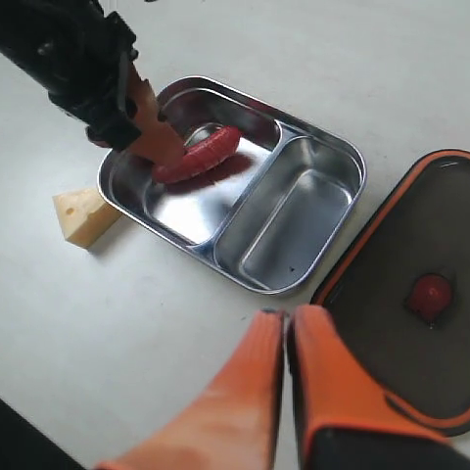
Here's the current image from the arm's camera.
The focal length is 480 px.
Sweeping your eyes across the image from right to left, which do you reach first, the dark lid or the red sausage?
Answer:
the dark lid
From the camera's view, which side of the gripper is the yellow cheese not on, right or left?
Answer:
right
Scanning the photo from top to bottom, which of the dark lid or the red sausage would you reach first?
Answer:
the red sausage
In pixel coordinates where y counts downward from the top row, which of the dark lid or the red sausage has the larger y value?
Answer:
the dark lid
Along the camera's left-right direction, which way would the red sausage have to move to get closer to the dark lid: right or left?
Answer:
right
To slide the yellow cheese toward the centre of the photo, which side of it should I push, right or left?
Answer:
left
